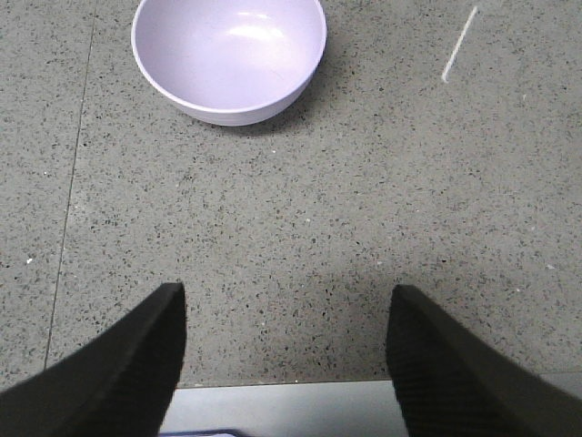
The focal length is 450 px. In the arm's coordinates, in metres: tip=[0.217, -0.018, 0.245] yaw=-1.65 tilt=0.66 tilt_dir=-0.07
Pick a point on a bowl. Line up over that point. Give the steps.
Bowl: pixel (231, 61)
Where the gripper would land: (286, 330)
Offset right in the picture: about -0.047 m
Offset up in the picture: about 0.205 m
Picture right, in the arm's axes = (cos(yaw), sin(yaw)) = (cos(-1.65), sin(-1.65)) = (-0.079, -0.997)
Picture up, in the arm's axes = (-sin(yaw), cos(yaw)) = (0.997, -0.079)
Move = offset right * picture right + offset up * picture up = -0.047 * (-0.079, -0.997) + 0.205 * (0.997, -0.079) = (0.208, 0.031) m
Target = tip + move = (0.217, -0.018) + (0.208, 0.031) = (0.425, 0.013) m
Length of the move = sqrt(0.208^2 + 0.031^2) = 0.210 m
Already lined up (within 0.02 m)? 0.210 >= 0.02, so no
